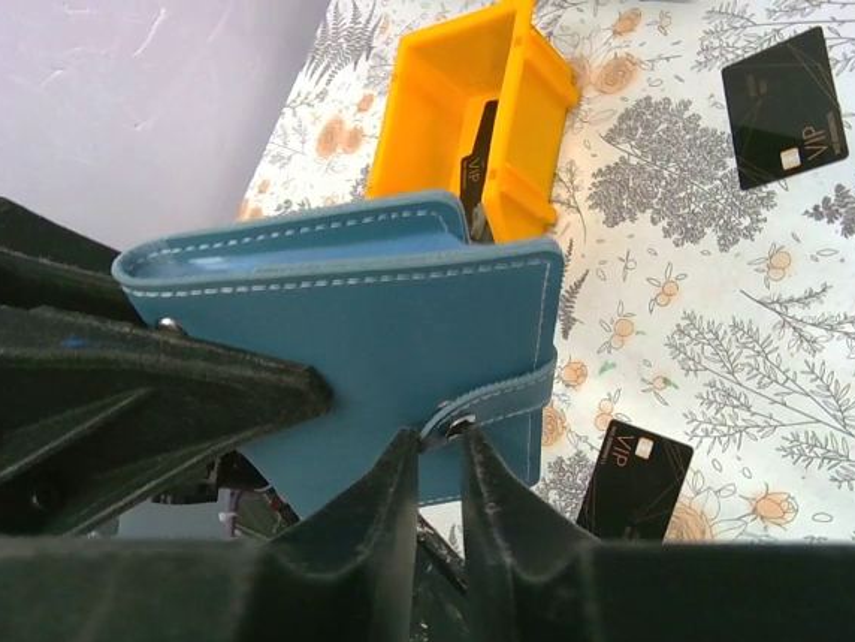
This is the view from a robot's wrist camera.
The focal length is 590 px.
### If someone said the camera shows the black card at [779, 90] on the gripper's right, would you agree or disagree?
Agree

### Turning the camera which way, left or right, would succeed in moving the black card at [779, 90] toward the centre of the frame?
Right

